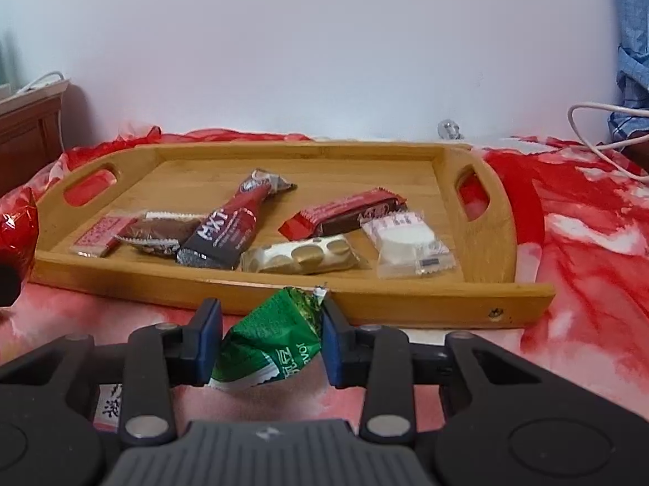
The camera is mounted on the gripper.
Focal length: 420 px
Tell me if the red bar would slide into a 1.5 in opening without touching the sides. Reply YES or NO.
YES.
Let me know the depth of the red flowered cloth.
Its depth is about 8.7 in.
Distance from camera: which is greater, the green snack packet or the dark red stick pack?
It would be the dark red stick pack.
